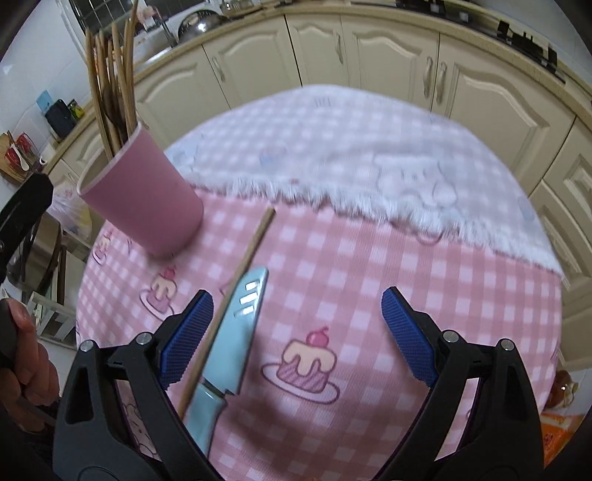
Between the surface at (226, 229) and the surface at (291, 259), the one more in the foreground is the surface at (291, 259).
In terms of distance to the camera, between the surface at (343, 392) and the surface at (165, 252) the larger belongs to the surface at (165, 252).
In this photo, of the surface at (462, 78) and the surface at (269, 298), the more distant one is the surface at (462, 78).
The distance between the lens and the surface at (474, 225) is 14.8 cm.
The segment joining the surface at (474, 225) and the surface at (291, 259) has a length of 15.5 cm.
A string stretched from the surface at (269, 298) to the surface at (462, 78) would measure 67.9 cm.
